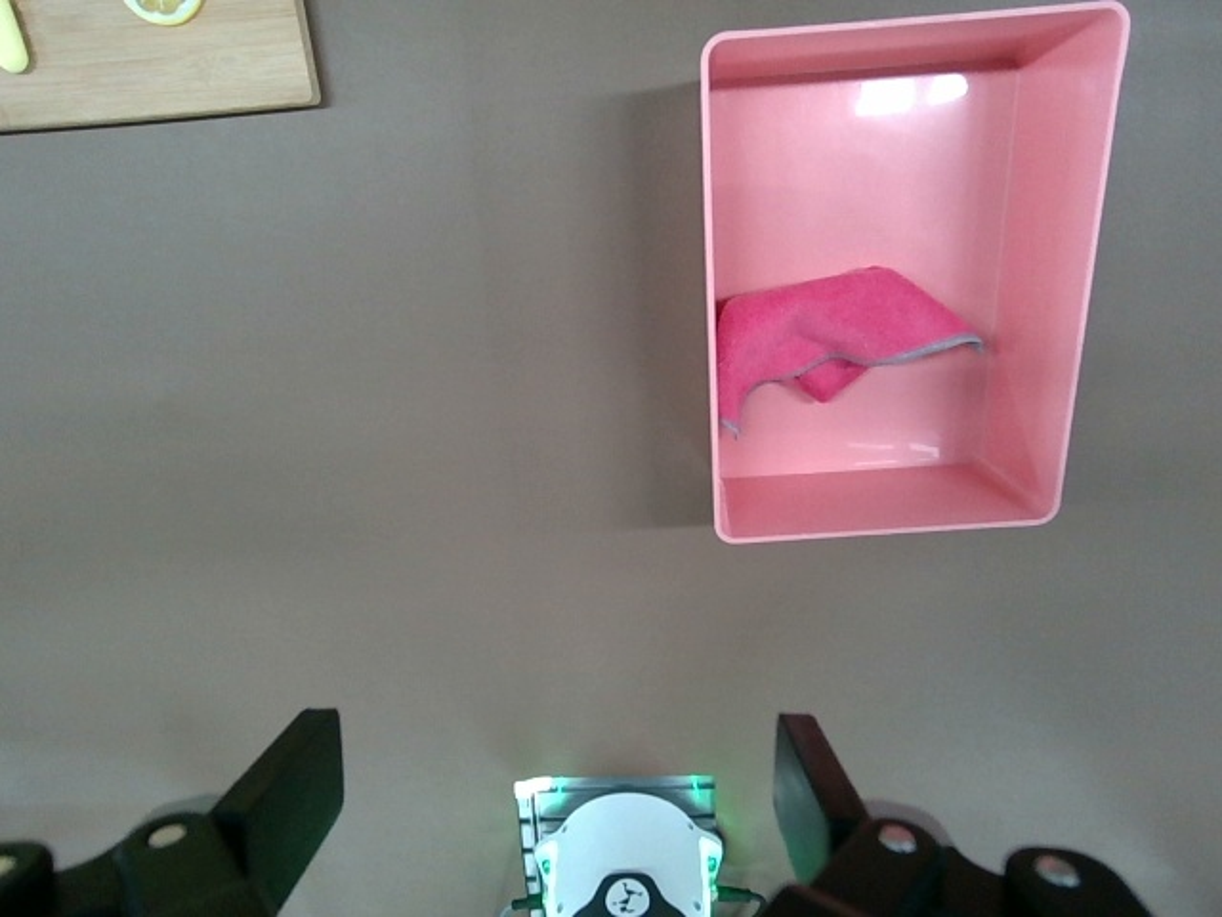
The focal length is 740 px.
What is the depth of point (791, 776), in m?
0.135
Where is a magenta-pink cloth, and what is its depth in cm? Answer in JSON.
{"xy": [816, 333], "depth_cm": 52.0}
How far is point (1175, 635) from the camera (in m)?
0.658
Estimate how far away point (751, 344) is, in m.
0.518
